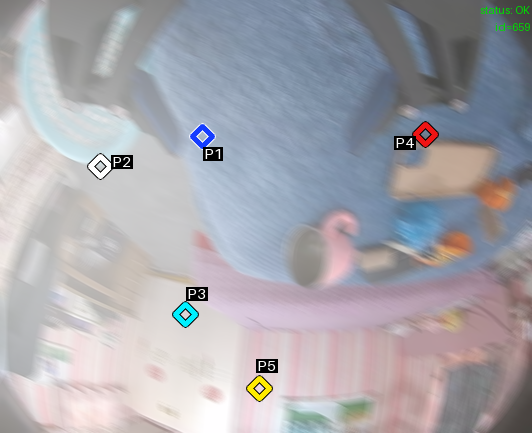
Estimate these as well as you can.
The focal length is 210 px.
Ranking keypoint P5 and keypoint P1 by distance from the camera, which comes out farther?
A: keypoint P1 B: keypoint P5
B
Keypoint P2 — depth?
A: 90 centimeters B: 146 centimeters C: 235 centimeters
A
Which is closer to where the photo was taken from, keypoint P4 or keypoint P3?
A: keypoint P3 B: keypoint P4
B
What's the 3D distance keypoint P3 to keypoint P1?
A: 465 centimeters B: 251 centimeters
B
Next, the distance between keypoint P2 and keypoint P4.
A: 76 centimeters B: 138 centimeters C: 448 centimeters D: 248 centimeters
B
